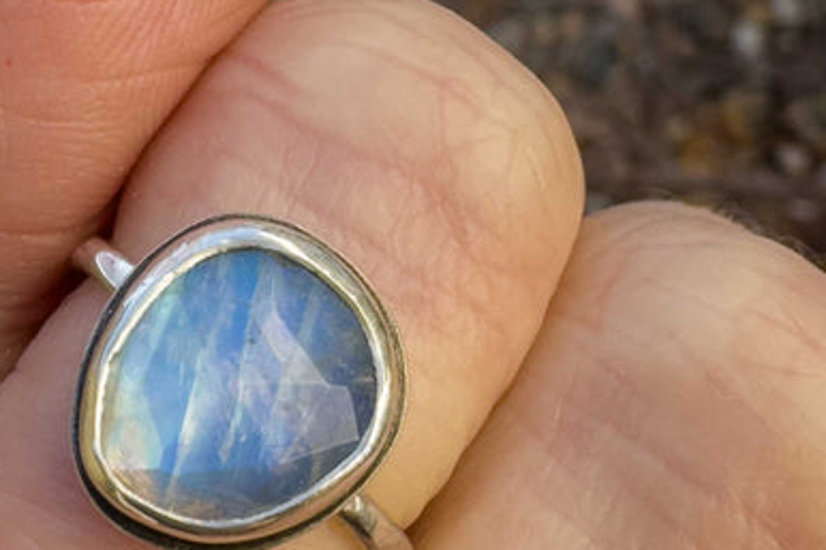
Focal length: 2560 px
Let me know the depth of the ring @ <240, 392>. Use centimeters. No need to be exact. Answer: Its depth is about 12 cm.
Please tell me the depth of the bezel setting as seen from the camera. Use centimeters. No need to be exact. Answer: Looks like 12 cm.
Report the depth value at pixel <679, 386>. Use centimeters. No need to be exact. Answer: Looks like 13 cm.
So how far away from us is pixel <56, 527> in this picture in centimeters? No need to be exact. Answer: 12 cm or so.
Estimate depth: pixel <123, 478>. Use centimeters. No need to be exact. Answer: About 12 cm from the camera.
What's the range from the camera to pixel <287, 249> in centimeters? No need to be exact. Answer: That's 12 cm.
